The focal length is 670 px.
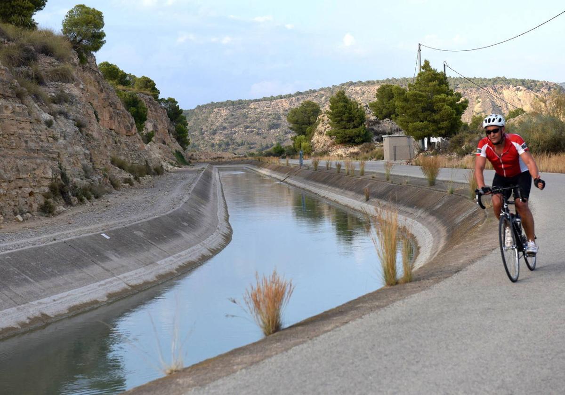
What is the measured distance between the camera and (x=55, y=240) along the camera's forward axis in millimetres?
14453

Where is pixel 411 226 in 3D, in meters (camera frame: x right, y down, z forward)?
(4.19, 0.96, 21.70)

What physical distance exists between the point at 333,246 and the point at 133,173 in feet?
68.0

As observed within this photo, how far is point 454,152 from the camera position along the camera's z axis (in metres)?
49.6

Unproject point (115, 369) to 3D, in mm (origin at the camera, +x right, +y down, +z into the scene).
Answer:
(-2262, 2333, 9039)

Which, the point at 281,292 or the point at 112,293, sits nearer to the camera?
the point at 281,292

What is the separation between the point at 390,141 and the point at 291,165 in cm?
955

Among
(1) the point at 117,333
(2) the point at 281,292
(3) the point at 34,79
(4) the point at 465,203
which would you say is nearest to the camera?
(2) the point at 281,292

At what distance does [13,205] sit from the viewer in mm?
19703

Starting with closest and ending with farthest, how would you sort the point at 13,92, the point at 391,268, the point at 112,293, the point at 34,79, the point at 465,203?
the point at 391,268
the point at 112,293
the point at 465,203
the point at 13,92
the point at 34,79

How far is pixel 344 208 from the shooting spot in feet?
105

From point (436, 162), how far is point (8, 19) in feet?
80.2

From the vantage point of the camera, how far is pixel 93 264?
46.8 feet

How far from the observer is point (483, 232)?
13.1 m

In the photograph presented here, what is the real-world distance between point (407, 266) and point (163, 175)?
144 feet

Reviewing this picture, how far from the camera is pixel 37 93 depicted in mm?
27016

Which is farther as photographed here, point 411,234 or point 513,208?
point 411,234

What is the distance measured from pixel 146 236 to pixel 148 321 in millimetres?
6081

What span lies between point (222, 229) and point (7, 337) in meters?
13.9

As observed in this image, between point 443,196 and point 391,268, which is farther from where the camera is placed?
point 443,196

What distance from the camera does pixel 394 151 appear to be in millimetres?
59906

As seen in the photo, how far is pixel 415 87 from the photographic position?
56594mm

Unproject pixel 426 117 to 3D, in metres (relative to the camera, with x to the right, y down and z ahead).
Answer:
(11.97, -6.62, 55.31)
